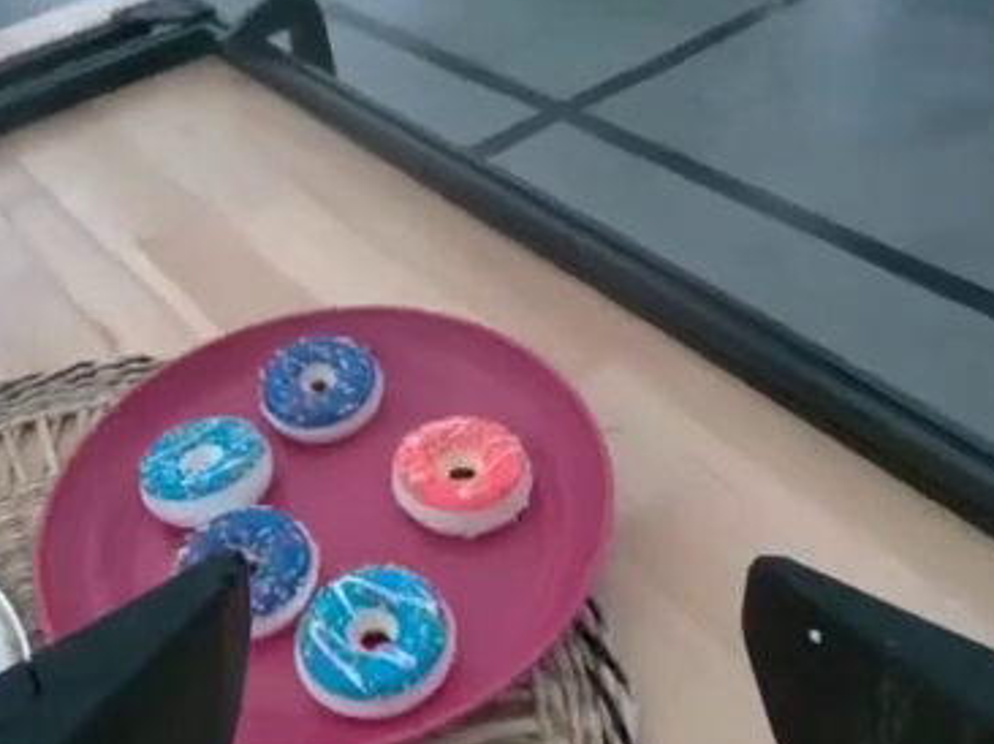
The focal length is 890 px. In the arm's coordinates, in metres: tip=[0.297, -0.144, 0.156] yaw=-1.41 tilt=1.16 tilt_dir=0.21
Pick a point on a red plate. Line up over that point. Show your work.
Red plate: pixel (329, 536)
Going straight down, the gripper lands: below the image
Offset right in the image ≈ -0.062 m
Offset up in the image ≈ 0.146 m
Image right, in the arm's axes = (cos(yaw), sin(yaw)) = (cos(-1.41), sin(-1.41)) = (0.160, -0.987)
Image up, in the arm's axes = (-sin(yaw), cos(yaw)) = (0.987, 0.160)
Move = offset right · image right + offset up · image up = -0.062 · (0.160, -0.987) + 0.146 · (0.987, 0.160) = (0.134, 0.085) m
Goal = tip + move = (0.297, -0.144) + (0.134, 0.085) = (0.431, -0.059) m
Distance to move = √(0.134² + 0.085²) = 0.159 m
Lined up to begin with (within 0.02 m)? 0.159 ≥ 0.02, so no
